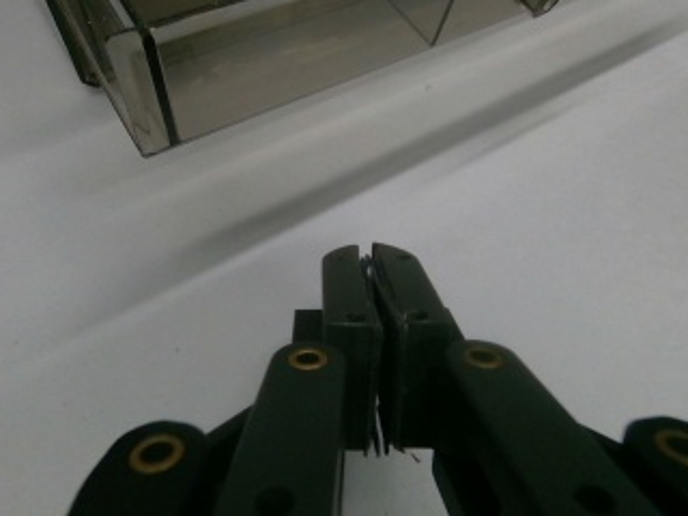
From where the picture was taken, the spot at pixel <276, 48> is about 9.0cm away.
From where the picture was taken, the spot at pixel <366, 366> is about 7.8cm away.
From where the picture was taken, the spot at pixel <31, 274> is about 11.6cm away.
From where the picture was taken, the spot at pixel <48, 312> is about 11.3cm away.
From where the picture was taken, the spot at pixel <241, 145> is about 14.5cm away.
